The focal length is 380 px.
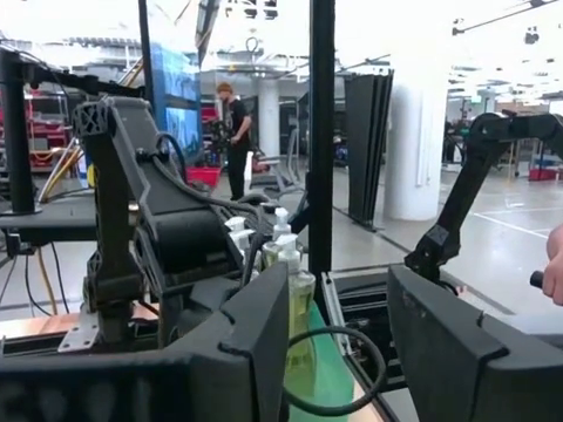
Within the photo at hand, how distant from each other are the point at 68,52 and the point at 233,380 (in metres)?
6.127

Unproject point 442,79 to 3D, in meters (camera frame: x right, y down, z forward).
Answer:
(1.808, -1.479, 4.136)

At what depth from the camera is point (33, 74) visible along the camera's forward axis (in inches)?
38.21

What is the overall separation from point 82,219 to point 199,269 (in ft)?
2.502

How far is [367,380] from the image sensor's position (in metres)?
0.555

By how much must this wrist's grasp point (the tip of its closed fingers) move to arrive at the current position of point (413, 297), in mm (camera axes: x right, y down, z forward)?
(12, -1, -26)

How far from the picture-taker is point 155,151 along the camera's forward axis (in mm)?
399

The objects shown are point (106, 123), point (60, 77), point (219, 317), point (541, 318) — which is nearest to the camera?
point (219, 317)

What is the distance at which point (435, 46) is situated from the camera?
3.998 metres

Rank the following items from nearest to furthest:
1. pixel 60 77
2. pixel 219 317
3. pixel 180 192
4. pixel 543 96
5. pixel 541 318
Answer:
pixel 219 317 → pixel 180 192 → pixel 541 318 → pixel 60 77 → pixel 543 96

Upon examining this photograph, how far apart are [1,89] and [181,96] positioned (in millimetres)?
425

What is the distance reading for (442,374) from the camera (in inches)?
2.76

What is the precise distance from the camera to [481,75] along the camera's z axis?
16.614 ft

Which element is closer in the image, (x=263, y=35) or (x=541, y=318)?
(x=541, y=318)

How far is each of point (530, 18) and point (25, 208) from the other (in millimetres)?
5898

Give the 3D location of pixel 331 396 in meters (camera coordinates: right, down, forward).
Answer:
(0.061, 0.227, 0.458)

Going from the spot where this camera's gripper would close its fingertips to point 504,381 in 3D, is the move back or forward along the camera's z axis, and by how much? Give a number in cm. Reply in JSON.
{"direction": "back", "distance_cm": 5.7}

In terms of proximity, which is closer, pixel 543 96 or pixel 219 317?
pixel 219 317

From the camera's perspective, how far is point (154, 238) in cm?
32.2

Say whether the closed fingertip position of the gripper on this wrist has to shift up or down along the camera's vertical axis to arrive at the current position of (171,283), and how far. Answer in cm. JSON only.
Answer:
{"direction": "down", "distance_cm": 3.9}

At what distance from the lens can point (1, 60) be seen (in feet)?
3.075

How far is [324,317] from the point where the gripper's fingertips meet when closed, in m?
0.608

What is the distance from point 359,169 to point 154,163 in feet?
13.730

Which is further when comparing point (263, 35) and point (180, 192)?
point (263, 35)

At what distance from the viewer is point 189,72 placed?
127.8cm

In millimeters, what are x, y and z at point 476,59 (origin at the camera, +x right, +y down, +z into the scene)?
(2661, -2071, 4987)

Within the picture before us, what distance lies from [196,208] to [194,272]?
2.41 inches
